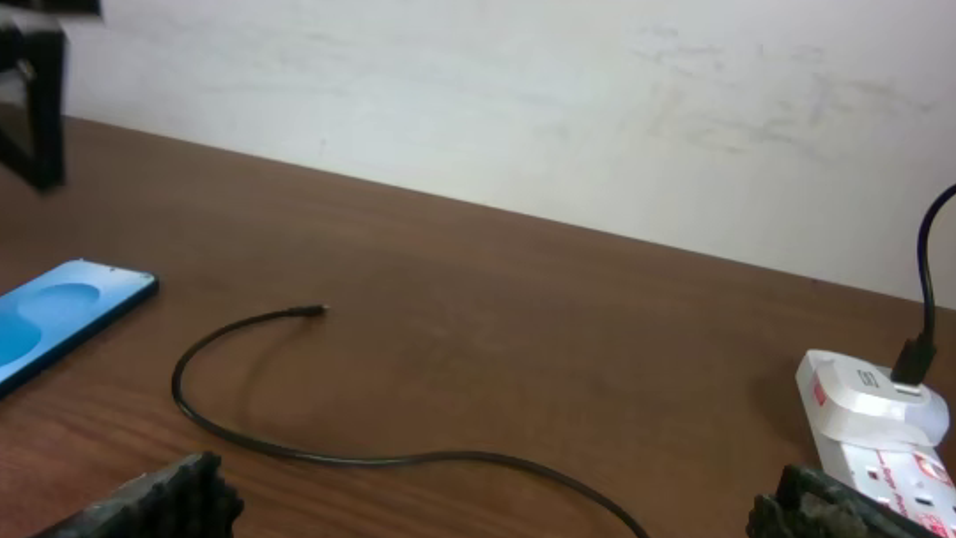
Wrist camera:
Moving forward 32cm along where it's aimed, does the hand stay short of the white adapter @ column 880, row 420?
No
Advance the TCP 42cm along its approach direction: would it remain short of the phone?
No
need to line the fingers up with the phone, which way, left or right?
left
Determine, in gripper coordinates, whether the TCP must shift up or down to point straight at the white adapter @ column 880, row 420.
down
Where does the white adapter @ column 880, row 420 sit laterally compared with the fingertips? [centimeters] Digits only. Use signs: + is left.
-21.3
